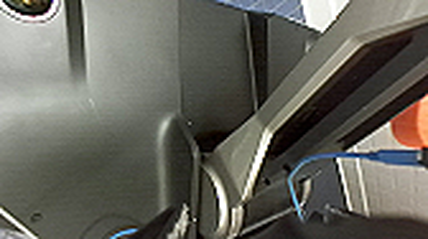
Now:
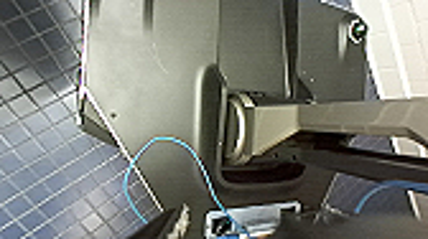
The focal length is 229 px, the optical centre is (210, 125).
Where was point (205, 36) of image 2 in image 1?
[163, 79]
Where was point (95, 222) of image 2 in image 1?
out of view
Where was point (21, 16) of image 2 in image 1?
out of view
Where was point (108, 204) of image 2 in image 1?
out of view
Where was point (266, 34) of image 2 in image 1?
[232, 61]
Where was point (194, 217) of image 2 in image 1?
out of view
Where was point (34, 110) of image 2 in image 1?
out of view
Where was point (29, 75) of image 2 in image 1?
out of view
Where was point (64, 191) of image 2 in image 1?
out of view
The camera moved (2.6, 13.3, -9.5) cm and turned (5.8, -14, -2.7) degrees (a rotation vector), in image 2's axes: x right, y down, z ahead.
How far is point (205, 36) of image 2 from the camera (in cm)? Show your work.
In image 1: (163, 79)
Lens distortion: small
Without the rotation = (163, 79) rotated by (-5.8, 14, 2.7) degrees = (222, 103)
Parallax in y = 103 − 36 = 67 px
Pixels from centre = 103 − 125 = -22 px
Depth = (focal length × move down − pixels from centre × move ahead) ÷ parallax = (229 × 13.3 − (-22) × (-9.5)) ÷ 67 = (3045.7 − 209) ÷ 67 = 2836.7 ÷ 67 = 42.3 cm
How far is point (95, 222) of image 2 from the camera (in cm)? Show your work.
In image 1: out of view, so can't triangulate
Estimated depth ≈ 65.9 cm
